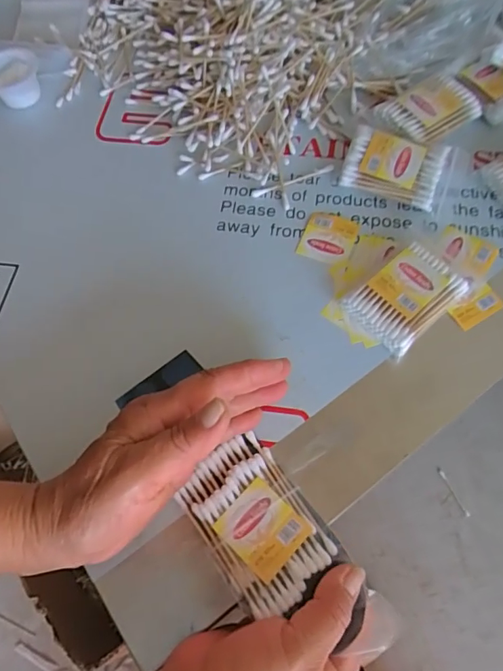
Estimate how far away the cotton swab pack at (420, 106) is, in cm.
40.7
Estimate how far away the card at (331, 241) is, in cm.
36.8
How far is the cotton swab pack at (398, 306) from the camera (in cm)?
33.5
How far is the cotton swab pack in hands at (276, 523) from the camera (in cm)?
27.7
